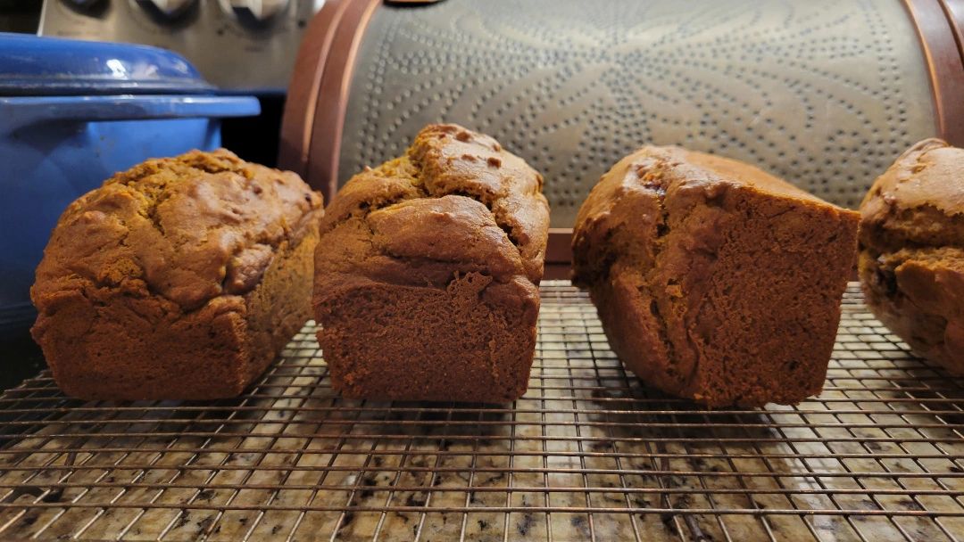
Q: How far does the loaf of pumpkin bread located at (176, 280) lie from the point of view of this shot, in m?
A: 0.235 m or so.
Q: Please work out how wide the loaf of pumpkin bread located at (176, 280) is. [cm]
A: I'd put it at 9.2 cm.
